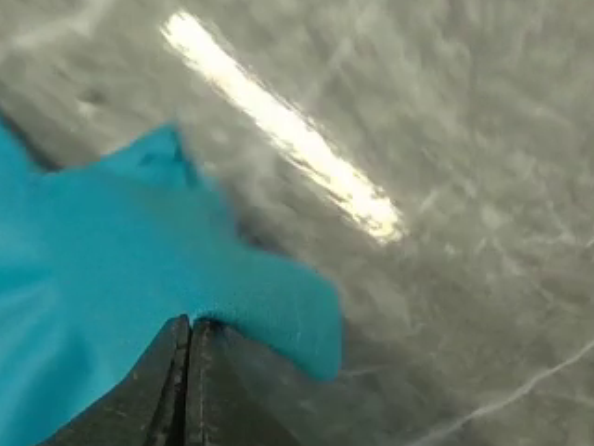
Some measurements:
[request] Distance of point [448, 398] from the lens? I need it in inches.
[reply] 10.7 inches
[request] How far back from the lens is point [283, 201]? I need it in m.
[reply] 0.298 metres
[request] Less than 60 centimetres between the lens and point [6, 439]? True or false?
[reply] true
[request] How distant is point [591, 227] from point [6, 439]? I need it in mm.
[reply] 232 millimetres
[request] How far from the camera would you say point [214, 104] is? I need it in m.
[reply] 0.312 metres
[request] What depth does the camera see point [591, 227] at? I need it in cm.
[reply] 27.0 centimetres
